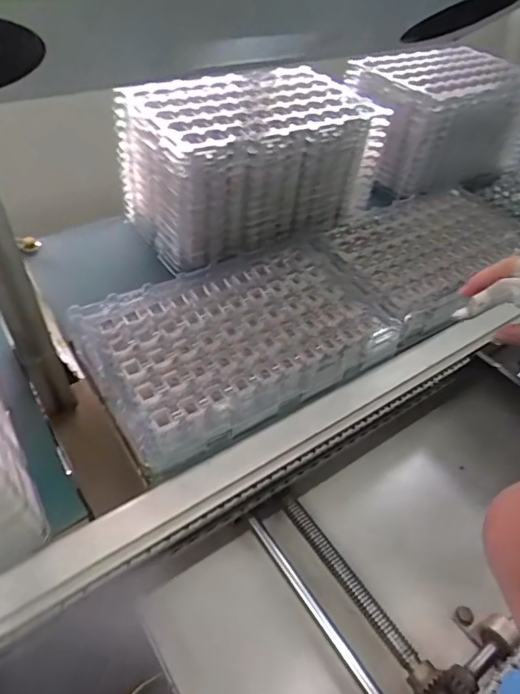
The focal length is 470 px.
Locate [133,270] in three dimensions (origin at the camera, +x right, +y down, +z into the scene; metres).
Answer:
(-0.184, -0.111, 0.689)

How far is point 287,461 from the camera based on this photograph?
0.482 m

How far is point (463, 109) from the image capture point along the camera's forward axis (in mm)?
773

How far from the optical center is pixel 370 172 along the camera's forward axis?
0.722 m

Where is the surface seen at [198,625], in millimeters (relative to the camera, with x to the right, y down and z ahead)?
(-62, 280, 470)

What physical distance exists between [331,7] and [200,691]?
585 millimetres

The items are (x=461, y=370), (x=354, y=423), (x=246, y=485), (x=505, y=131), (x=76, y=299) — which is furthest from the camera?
(x=505, y=131)

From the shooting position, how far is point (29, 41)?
26.8cm

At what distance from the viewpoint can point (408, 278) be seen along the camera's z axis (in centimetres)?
63.0

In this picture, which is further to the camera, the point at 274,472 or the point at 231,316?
the point at 231,316

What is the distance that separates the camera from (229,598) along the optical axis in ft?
1.604

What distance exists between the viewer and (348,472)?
615 mm

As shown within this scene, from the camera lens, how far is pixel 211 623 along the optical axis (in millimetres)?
474

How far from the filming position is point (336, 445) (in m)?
0.518

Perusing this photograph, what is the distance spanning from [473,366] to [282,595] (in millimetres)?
360

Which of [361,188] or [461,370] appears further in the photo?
[361,188]

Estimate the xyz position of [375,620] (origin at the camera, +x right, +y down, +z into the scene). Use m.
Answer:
(0.111, 0.262, 0.446)

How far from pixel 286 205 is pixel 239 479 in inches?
15.81

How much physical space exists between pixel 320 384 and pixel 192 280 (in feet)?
0.705

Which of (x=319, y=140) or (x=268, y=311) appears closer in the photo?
(x=268, y=311)

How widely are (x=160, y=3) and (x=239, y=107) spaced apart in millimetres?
391

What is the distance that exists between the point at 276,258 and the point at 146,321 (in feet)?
0.650

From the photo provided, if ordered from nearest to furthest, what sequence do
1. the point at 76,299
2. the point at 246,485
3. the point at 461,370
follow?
the point at 246,485, the point at 461,370, the point at 76,299
